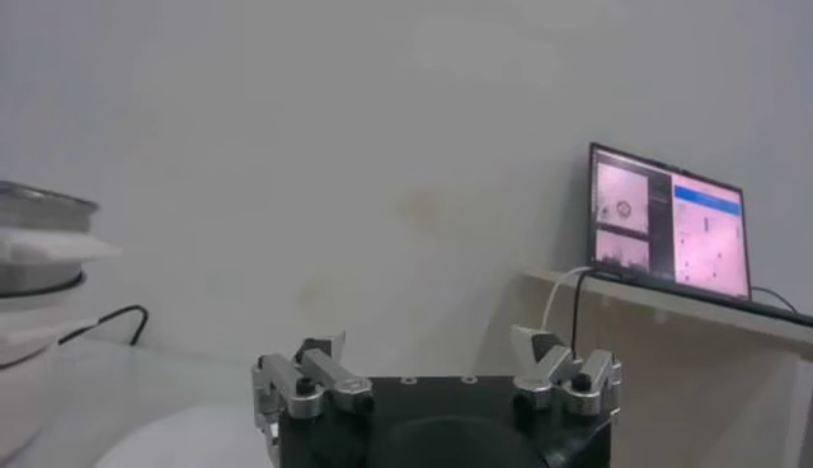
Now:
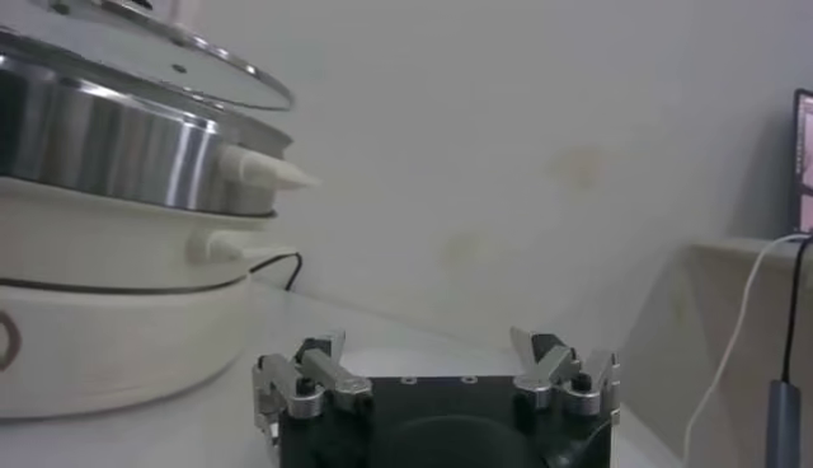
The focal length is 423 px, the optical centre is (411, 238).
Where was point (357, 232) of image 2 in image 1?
[209, 279]
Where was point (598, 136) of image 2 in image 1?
[437, 181]
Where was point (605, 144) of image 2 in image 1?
[443, 188]
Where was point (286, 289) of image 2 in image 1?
[131, 343]
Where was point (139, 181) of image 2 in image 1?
out of view
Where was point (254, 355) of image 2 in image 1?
[62, 430]
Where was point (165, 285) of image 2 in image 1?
out of view
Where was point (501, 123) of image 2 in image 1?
[348, 171]
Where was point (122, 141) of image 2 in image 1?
out of view
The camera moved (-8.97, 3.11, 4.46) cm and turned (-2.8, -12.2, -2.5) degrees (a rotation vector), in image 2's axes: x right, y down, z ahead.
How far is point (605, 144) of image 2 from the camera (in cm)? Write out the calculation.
Match in image 1: (443, 188)
Lens distortion: small
With the camera's turn undone = (443, 188) rotated by (2.8, 12.2, 2.5) degrees = (540, 168)
Disparity in x = 540 - 605 = -65 px
Pixels from centre = 540 - 411 = 129 px
Depth = (focal length * move right - pixels from centre * move ahead) / disparity = (423 * (-8.97) - 129 * 4.46) / (-65) = (-3794.31 - 575.34) / (-65) = -4369.65 / (-65) = 67.2 cm
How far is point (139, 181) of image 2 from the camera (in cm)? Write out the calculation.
Match in image 1: out of view, so can't triangulate
Estimated depth ~ 25.4 cm
